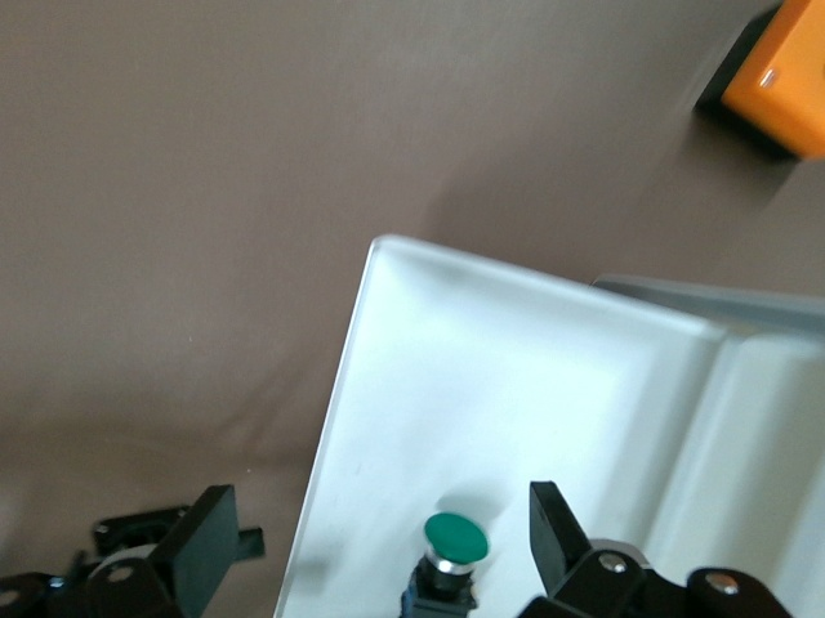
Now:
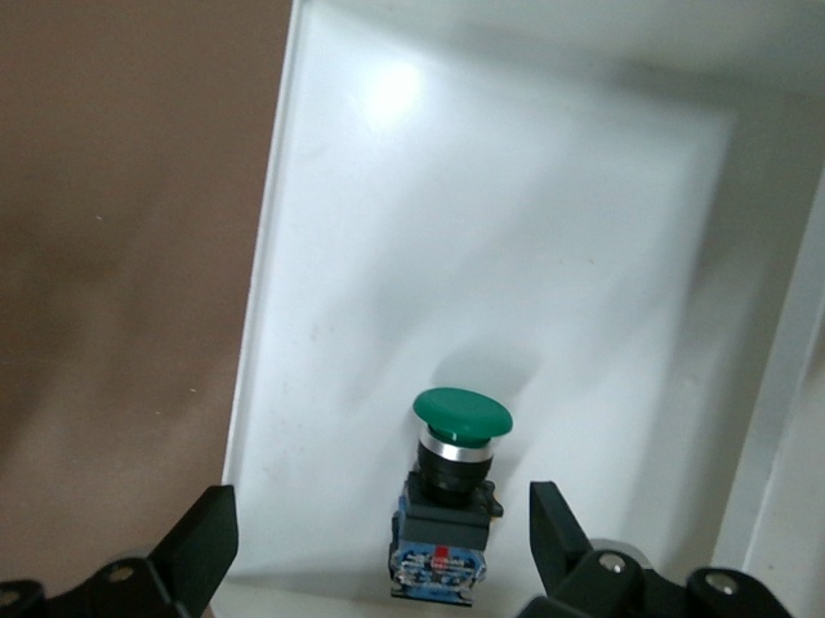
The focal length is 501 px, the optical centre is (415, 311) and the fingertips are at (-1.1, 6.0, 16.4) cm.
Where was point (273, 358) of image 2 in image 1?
[329, 483]
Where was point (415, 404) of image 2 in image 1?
[425, 529]
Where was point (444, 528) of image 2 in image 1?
[437, 614]
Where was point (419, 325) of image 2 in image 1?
[432, 468]
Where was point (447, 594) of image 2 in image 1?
out of view
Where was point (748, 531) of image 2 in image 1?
out of view
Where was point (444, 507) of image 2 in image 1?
[438, 600]
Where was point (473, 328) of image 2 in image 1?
[468, 473]
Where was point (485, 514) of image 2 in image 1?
[465, 606]
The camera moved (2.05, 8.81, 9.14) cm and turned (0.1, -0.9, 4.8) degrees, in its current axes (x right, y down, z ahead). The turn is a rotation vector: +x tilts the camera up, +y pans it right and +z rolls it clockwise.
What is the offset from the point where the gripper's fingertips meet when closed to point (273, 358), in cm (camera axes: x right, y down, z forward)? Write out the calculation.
Same point in image 1: (329, 483)
Lens distortion: small
Without the rotation = (329, 483) rotated by (-0.1, 0.9, -4.8) degrees = (352, 490)
Disparity in y = 490 - 358 = 132 px
Pixels from centre = 490 - 311 = 179 px
Depth = (focal length × move down - pixels from centre × move ahead) / disparity = (501 × 8.81 - 179 × 9.14) / 132 = (4413.81 - 1636.06) / 132 = 2777.75 / 132 = 21.0 cm
Right of the camera = (x - centre x) × depth / focal length = (273 - 415) × 21.0 / 501 = -6.0 cm
Down from the camera = (y - centre y) × depth / focal length = (358 - 311) × 21.0 / 501 = 2.0 cm
From the fingertips = (right, down, depth) - fingertips = (-6.0, 2.0, 21.0) - (-1.1, 6.0, 16.4) = (-4.9, -4.0, 4.6) cm
Between the fingers? no
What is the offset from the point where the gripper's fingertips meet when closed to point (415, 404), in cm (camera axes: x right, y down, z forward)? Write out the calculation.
Same point in image 1: (425, 529)
Lens distortion: small
Without the rotation = (425, 529) rotated by (-0.1, 0.9, -4.8) degrees = (451, 528)
Disparity in y = 528 - 404 = 124 px
Pixels from centre = 528 - 311 = 217 px
Depth = (focal length × move down - pixels from centre × move ahead) / disparity = (501 × 8.81 - 217 × 9.14) / 124 = (4413.81 - 1983.38) / 124 = 2430.43 / 124 = 19.6 cm
Right of the camera = (x - centre x) × depth / focal length = (415 - 415) × 19.6 / 501 = 0.0 cm
Down from the camera = (y - centre y) × depth / focal length = (404 - 311) × 19.6 / 501 = 3.6 cm
From the fingertips = (right, down, depth) - fingertips = (0.0, 3.6, 19.6) - (-1.1, 6.0, 16.4) = (1.1, -2.4, 3.2) cm
Between the fingers? no
